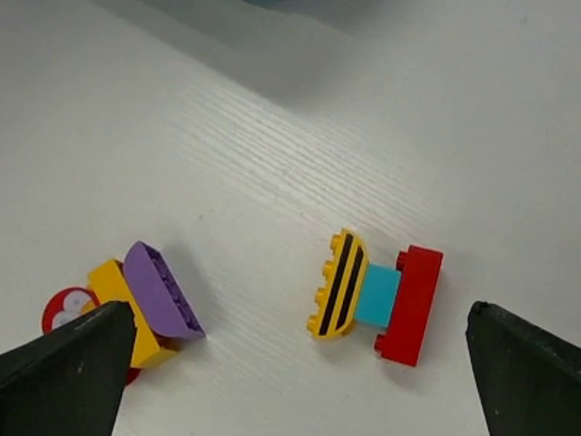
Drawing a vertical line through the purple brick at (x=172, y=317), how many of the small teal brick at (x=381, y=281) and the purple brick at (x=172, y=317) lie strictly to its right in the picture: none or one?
one

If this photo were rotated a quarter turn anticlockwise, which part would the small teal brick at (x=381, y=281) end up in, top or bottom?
top

